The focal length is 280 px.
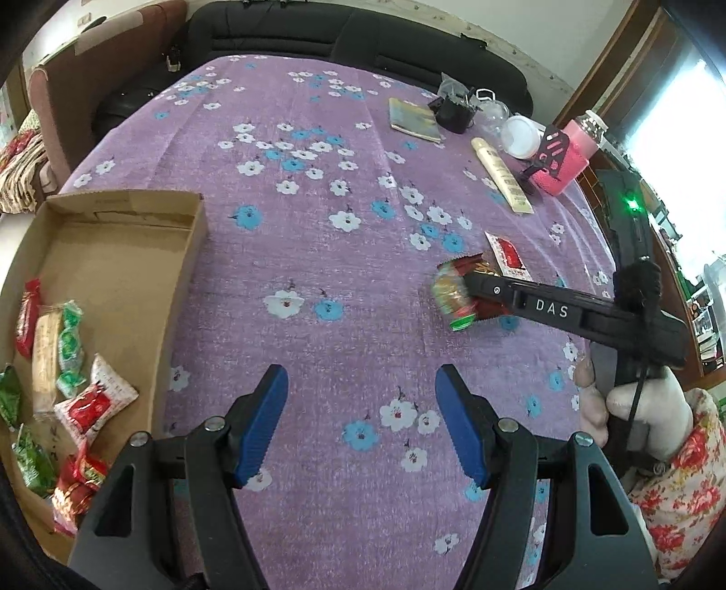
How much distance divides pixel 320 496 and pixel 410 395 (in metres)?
0.094

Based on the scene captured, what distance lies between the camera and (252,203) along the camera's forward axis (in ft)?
0.729

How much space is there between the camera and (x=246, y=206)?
21.9 centimetres

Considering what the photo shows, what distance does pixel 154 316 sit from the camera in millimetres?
157

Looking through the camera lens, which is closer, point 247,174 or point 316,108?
point 247,174

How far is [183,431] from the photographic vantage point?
0.136 m

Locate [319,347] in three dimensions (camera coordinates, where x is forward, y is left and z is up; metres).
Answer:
(0.185, 0.028, -0.032)

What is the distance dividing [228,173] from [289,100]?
18.9 centimetres

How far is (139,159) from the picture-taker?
0.206 metres

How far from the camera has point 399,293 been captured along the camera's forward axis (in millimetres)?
221

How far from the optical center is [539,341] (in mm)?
242

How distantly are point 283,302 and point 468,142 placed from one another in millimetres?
399

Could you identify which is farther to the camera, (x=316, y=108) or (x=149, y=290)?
(x=316, y=108)

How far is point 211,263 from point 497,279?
21.2cm

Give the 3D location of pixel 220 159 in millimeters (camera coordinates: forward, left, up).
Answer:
(235, 143, 144)

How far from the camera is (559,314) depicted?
0.397 feet

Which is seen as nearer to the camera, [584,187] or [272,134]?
[272,134]

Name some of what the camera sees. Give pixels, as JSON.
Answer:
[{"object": "black sofa", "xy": [344, 36]}, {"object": "cardboard box", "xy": [113, 258]}]
